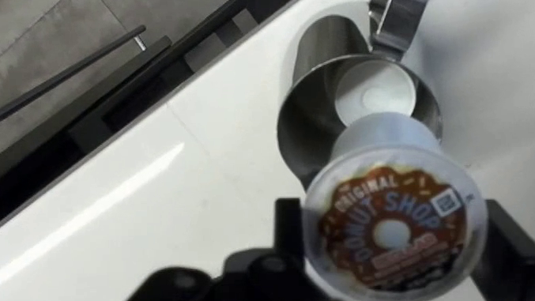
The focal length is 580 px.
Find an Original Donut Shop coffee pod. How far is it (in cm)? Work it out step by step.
Position in the image: (394, 208)
Edge pixels: (322, 171), (475, 264)
Size in the image = sqrt((475 - 322)^2 + (264 - 171)^2) = 179 px
Real size ≈ 4.8 cm
Depth = focal length * real size / size in the image = 580 * 4.8 / 179 = 15.6 cm
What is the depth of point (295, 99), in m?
0.235
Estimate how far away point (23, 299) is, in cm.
40.0
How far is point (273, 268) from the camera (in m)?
0.123
